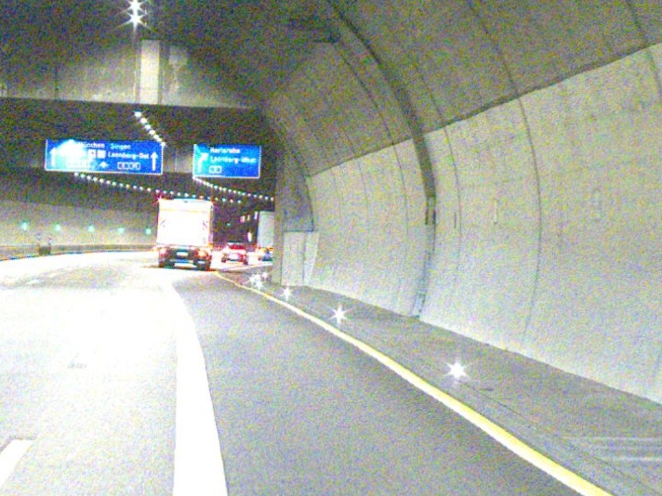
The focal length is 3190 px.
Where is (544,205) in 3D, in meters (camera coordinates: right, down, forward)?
(2.64, -0.52, 39.46)

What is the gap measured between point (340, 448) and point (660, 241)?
9376mm

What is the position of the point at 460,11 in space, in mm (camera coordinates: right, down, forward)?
(1676, -3045, 41299)

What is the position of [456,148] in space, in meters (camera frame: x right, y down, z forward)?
(2.01, -1.58, 50.94)

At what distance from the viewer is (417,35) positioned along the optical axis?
48551 millimetres

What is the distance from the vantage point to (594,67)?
32416 millimetres

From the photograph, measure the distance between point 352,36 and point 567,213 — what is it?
866 inches

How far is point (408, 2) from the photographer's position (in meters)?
46.4

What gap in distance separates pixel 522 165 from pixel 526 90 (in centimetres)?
290

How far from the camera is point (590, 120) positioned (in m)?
34.0

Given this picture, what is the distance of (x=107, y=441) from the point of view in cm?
2142

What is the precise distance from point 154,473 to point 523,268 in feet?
75.1

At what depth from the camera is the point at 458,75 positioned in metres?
46.4

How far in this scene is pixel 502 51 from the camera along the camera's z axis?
39.6 meters

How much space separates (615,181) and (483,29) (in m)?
7.54

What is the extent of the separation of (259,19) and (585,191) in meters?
38.3

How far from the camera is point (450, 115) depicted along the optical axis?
50.3 metres

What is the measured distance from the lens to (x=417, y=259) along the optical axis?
201 feet
